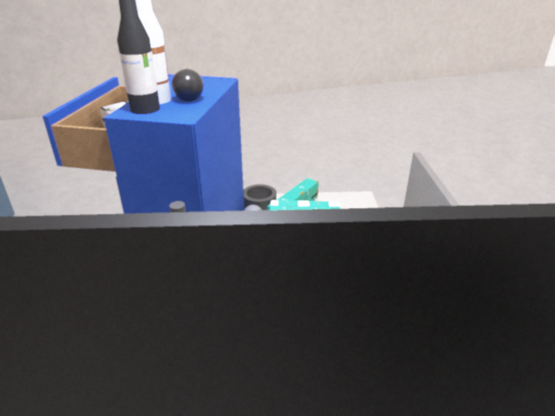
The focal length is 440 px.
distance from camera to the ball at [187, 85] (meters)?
Approximately 0.901 m
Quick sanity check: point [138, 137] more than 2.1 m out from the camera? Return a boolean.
False
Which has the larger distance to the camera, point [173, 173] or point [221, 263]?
Point [173, 173]
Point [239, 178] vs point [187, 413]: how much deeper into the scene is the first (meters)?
Approximately 0.729 m
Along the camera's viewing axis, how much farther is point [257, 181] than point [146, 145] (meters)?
Approximately 2.024 m
